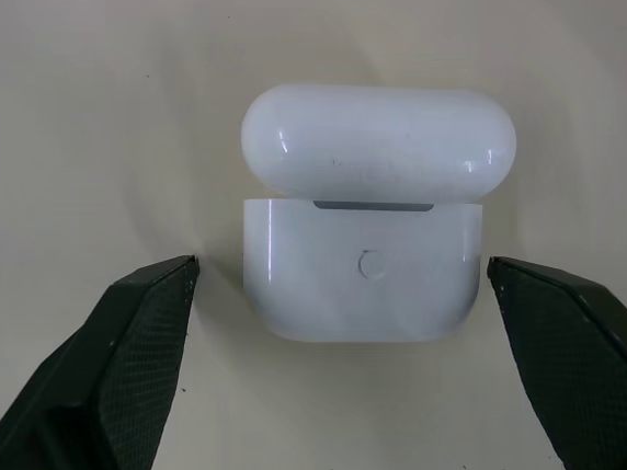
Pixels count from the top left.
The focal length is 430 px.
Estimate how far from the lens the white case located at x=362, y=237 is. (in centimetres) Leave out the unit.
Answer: 8
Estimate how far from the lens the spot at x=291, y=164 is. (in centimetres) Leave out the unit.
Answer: 8
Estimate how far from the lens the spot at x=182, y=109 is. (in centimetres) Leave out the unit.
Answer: 10
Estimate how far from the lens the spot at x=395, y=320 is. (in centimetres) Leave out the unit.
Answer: 9
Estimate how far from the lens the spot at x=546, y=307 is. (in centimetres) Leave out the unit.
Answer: 8
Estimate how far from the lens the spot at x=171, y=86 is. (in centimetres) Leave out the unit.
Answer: 10
